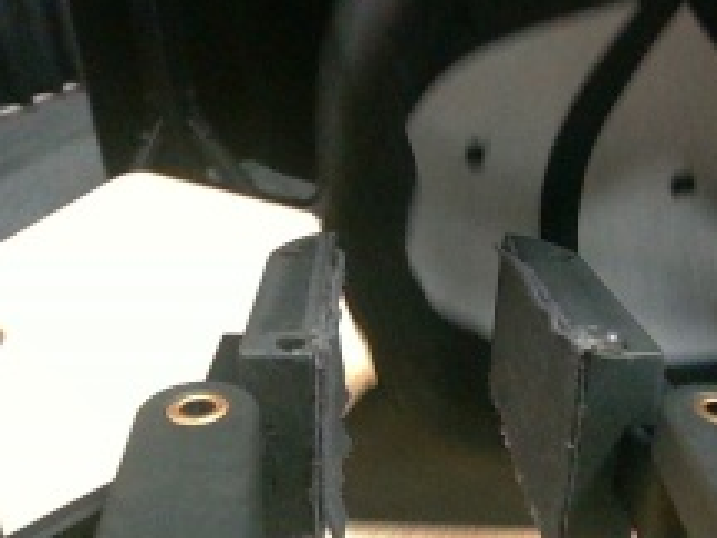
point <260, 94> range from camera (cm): 140
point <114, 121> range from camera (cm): 156
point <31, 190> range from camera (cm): 196
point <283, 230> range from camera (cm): 58
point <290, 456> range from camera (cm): 8
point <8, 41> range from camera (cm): 230
